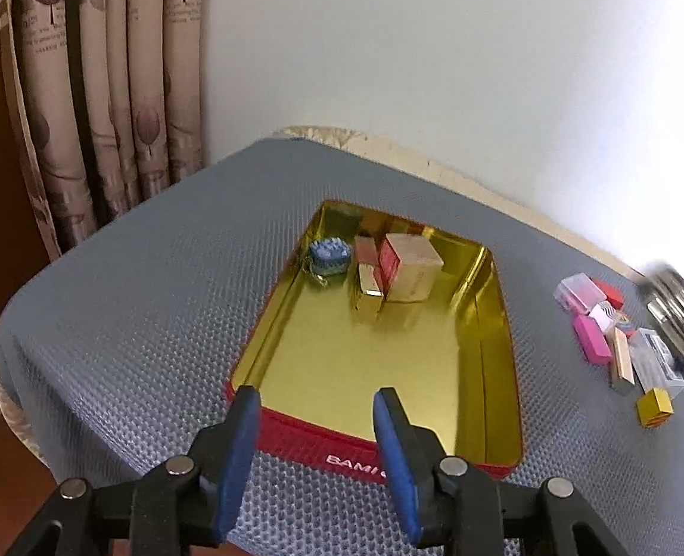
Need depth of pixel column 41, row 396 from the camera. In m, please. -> Roughly 0.234 meters from the viewpoint.
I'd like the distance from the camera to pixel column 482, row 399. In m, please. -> Around 0.251 meters.
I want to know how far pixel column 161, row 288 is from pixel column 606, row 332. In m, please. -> I'd say 0.474 meters.
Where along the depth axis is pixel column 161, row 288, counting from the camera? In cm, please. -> It's roughly 28.7 centimeters from the lens.
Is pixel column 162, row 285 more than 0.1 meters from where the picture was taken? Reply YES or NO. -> YES
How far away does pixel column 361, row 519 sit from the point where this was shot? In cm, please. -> The depth is 18.1 centimeters.
